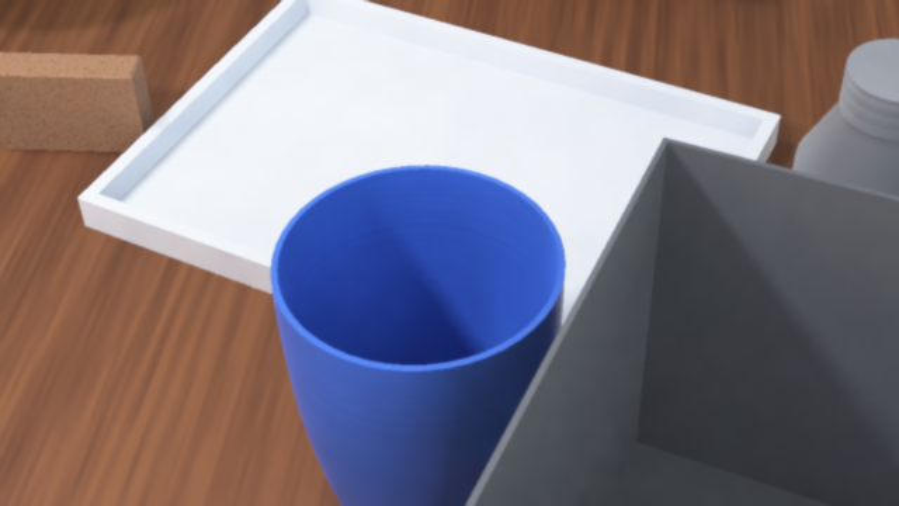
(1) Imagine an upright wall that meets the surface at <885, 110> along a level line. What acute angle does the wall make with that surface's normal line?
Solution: 90 deg.
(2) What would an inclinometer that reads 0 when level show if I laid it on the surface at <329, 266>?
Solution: 87 deg.
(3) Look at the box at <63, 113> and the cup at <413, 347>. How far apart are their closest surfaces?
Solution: 156 millimetres.
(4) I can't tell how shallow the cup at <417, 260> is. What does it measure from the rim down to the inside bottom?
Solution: 90 millimetres.
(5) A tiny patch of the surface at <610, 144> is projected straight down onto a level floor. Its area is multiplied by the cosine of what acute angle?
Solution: 0 deg.
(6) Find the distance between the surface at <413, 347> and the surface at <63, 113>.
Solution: 187 millimetres.
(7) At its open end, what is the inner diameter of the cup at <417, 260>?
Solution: 75 millimetres.
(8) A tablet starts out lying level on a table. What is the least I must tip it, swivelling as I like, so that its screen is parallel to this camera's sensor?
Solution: 46 deg.
